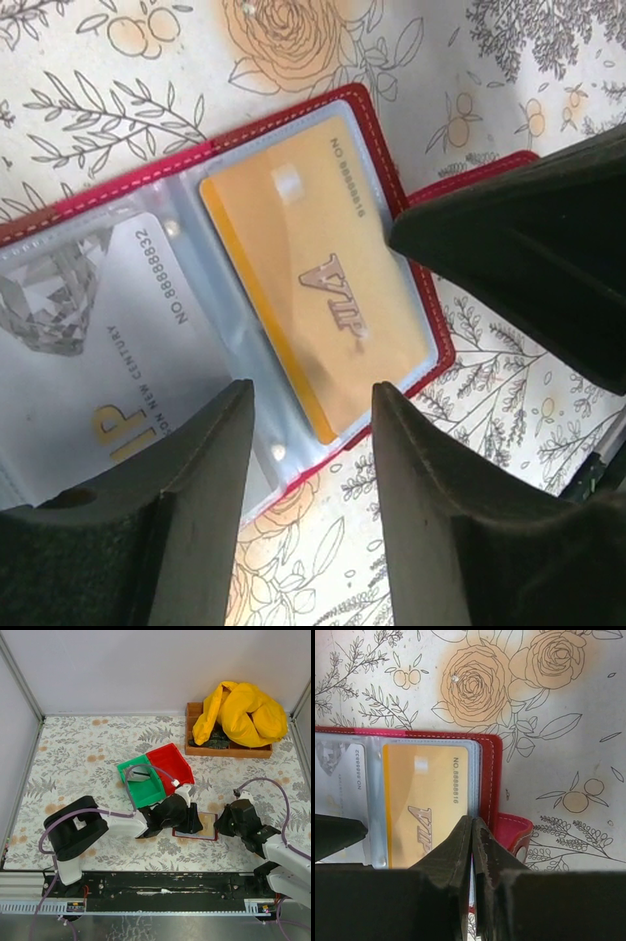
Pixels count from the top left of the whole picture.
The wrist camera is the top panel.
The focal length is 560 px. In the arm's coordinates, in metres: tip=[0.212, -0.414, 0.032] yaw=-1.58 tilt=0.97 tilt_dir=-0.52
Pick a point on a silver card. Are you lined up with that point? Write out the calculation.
Silver card: pixel (52, 352)
Going straight down, the gripper lands at: (284, 381)
Gap right in the image ≈ -0.061 m
Gap up in the image ≈ 0.013 m
Image right, in the arm's axes = (cos(yaw), sin(yaw)) = (cos(-1.58), sin(-1.58)) = (-0.009, -1.000)
Image up, in the arm's axes = (-sin(yaw), cos(yaw)) = (1.000, -0.009)
Move = gap right × image right + gap up × image up = -0.061 × (-0.009, -1.000) + 0.013 × (1.000, -0.009) = (0.014, 0.061) m
Target = tip + move = (0.212, -0.414) + (0.014, 0.061) = (0.226, -0.353) m
Distance to move = √(0.014² + 0.061²) = 0.063 m
Lined up (within 0.02 m)? 0.063 ≥ 0.02, so no
